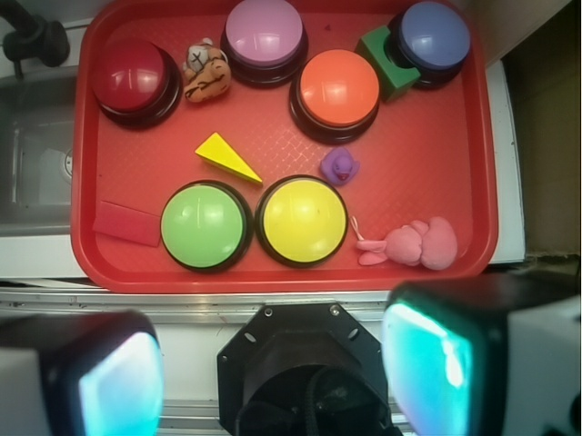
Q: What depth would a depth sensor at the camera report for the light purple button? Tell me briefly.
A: Approximately 26.4 cm.
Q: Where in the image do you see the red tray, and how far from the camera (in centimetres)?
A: 436,146, 29.7 cm
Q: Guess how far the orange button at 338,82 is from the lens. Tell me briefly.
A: About 26.2 cm.
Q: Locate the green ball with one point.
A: I don't see any green ball in this image.
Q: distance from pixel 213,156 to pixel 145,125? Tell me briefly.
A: ~8.5 cm
